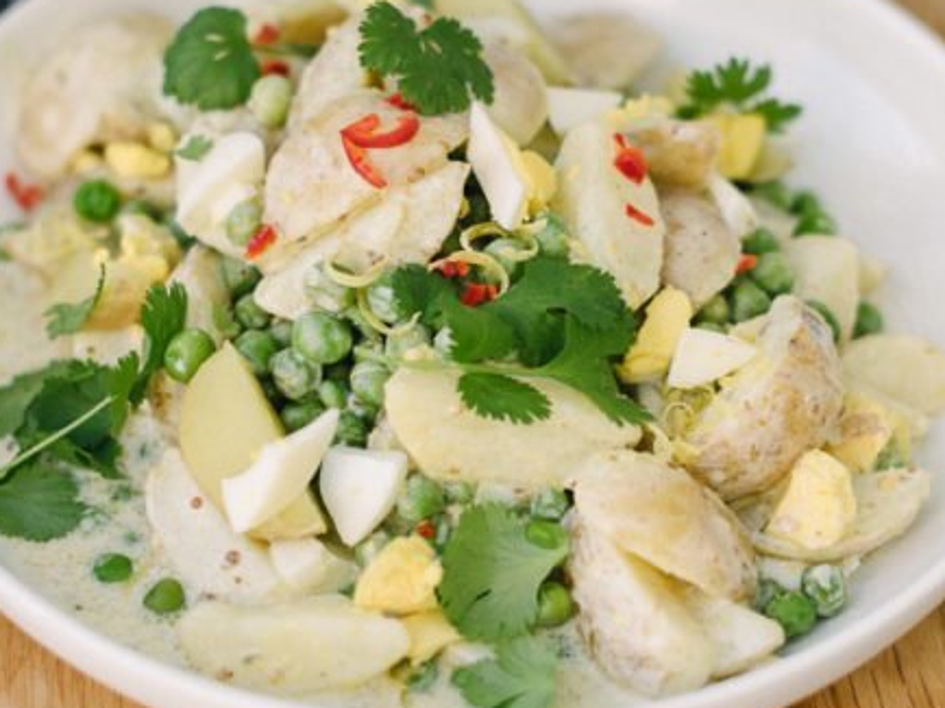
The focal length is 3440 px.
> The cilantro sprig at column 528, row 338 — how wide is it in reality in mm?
42
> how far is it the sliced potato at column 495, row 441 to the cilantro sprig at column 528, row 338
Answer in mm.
20
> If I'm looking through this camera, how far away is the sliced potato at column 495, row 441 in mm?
634
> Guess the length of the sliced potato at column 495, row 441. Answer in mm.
46
